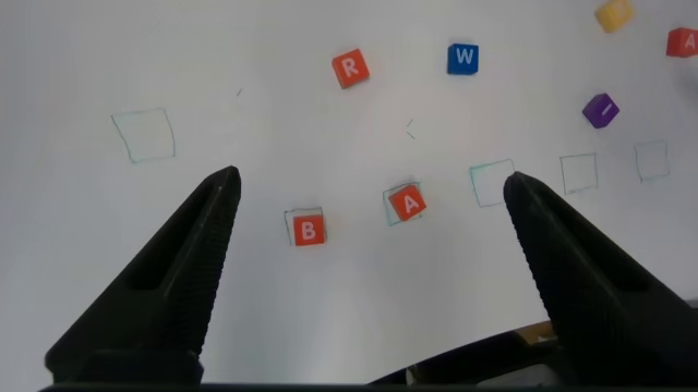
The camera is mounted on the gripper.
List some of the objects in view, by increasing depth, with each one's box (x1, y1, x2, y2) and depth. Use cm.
- red letter cube: [333, 49, 370, 88]; 36.3 cm
- red letter cube: [293, 215, 325, 246]; 36.7 cm
- red letter cube: [389, 184, 426, 221]; 38.3 cm
- blue letter cube: [447, 44, 479, 75]; 38.3 cm
- purple cube: [582, 93, 619, 128]; 42.0 cm

